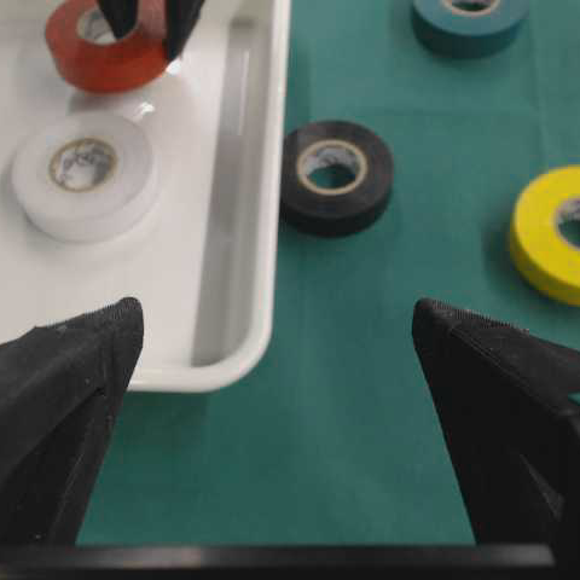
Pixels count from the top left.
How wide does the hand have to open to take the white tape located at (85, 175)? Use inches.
Close to 2.9 in.
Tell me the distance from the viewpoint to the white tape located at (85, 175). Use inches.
The depth is 16.9 in.
